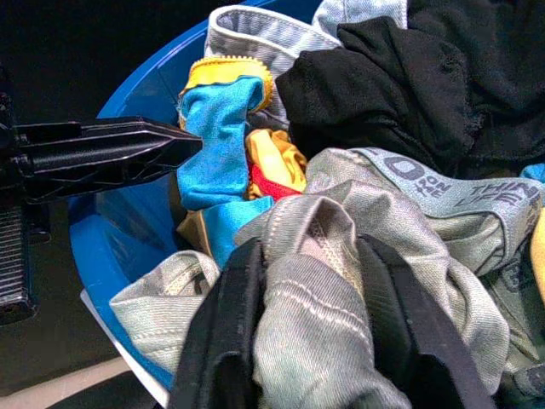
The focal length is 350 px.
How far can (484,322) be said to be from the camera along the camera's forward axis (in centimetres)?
10.4

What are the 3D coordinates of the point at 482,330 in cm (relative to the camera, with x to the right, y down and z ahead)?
(6.4, 3.8, 10.3)

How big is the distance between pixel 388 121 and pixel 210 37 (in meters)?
0.122

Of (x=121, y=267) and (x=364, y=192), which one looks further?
(x=121, y=267)

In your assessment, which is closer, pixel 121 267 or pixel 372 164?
pixel 121 267

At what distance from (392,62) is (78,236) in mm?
178

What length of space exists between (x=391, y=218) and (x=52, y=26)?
11.82 inches

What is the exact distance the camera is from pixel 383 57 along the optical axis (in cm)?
18.8

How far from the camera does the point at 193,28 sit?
10.01 inches

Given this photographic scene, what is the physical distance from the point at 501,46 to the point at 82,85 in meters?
0.317

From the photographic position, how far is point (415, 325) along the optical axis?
7.0cm

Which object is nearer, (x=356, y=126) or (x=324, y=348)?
(x=324, y=348)

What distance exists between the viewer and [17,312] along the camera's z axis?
0.118 meters

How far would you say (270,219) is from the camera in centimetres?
10.7

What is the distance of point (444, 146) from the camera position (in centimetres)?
17.0

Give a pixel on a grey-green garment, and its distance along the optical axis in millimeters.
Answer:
(313, 315), 71 millimeters

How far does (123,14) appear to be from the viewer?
0.277m

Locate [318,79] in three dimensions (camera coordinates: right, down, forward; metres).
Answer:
(0.027, -0.069, 0.193)
